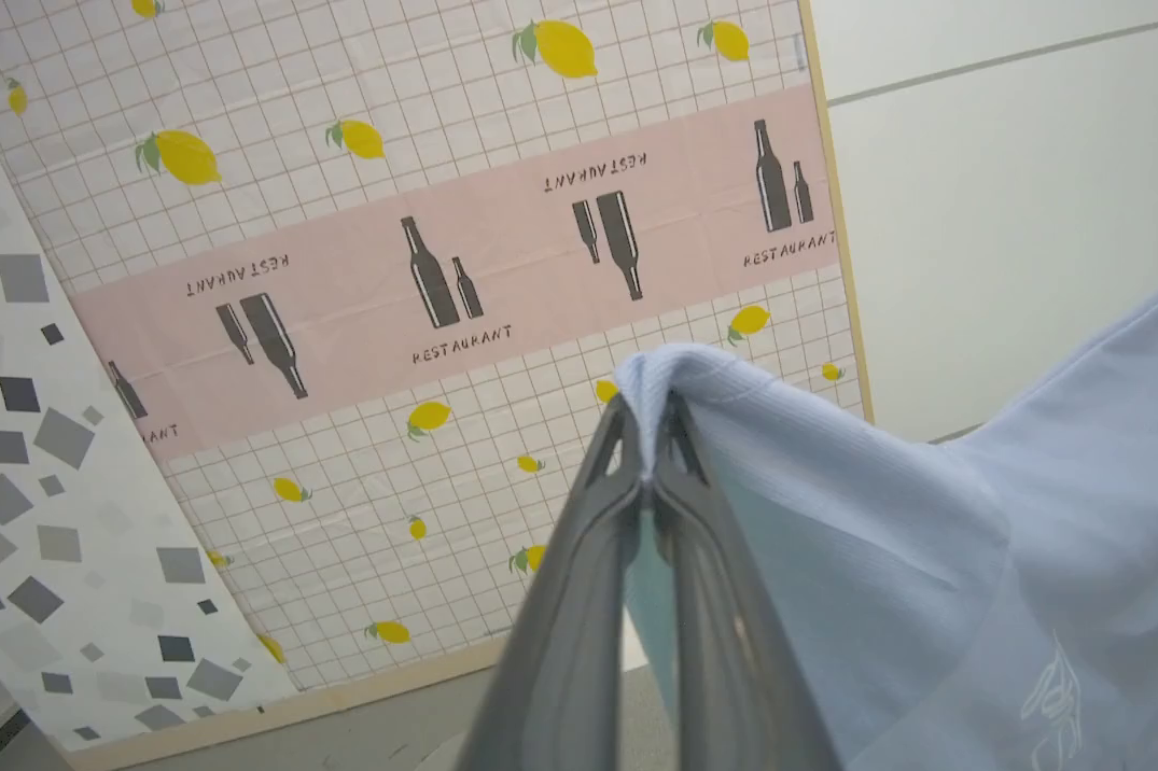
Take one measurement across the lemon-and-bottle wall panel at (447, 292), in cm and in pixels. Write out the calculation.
Physical size ≈ 121.7 cm
Endpoints: (101, 351), (831, 227)
Apparent size = √((831 - 101)² + (351 - 227)²) = 740 px
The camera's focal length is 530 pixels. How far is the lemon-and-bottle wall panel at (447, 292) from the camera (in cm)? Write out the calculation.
Depth = focal length × physical size / apparent size = 530 × 121.7 / 740 = 87.2 cm
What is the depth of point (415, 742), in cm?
93.7
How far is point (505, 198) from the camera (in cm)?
82.7
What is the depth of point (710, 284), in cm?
90.6
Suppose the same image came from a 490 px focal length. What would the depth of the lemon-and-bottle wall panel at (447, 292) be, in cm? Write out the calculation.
Depth = focal length × physical size / apparent size = 490 × 121.7 / 740 = 80.6 cm
